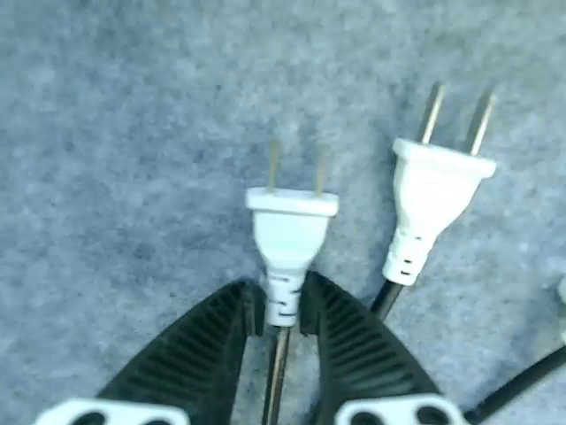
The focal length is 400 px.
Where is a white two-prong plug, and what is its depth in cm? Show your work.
Pixel: (437, 179)
Edges: (393, 182), (475, 188)
Apparent span = sqrt((475 - 393)^2 + (188 - 182)^2) = 82 px
Actual span: about 2.3 cm
Depth = focal length * actual span / apparent span = 400 * 2.3 / 82 = 11.2 cm
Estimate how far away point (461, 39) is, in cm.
11.8
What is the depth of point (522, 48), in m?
0.117
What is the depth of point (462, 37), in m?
0.118
